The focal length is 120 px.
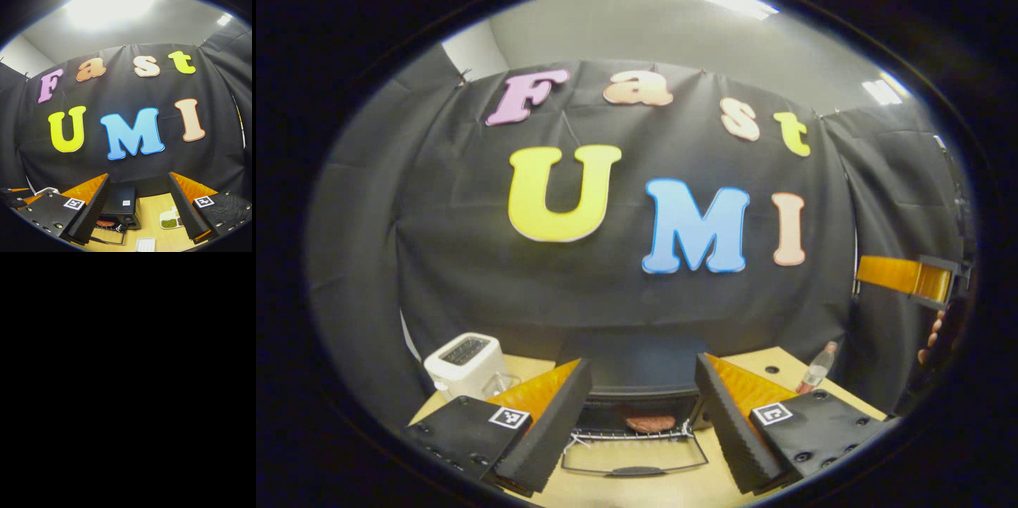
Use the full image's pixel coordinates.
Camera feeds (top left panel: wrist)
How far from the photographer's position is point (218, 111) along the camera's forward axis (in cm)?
54.5

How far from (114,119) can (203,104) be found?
57.8cm

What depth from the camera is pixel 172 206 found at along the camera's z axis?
16.24 inches

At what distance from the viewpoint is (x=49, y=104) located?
67.4 cm

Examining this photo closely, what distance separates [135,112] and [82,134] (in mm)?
349

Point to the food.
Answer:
(105, 223)

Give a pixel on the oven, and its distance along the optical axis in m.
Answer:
(122,204), 0.337 m

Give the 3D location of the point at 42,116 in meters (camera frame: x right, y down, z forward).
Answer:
(-0.642, -0.089, 0.671)

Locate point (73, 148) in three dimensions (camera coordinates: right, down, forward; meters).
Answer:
(-0.329, 0.157, 0.639)

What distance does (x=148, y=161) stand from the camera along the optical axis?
24.08 inches

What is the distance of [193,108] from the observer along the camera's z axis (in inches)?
23.52

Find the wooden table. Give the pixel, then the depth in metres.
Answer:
[153,210], 0.424 metres

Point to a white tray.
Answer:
[145, 244]

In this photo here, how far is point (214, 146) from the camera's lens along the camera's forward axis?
1.805ft

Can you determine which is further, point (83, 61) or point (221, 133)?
point (83, 61)

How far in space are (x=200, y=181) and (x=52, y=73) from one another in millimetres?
1483

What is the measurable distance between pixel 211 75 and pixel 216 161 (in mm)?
702

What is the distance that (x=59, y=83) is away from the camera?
2.265ft

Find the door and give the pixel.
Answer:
[109, 241]

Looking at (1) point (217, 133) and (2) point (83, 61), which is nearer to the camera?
(1) point (217, 133)

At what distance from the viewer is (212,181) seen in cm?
50.3

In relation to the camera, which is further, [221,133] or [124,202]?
[221,133]
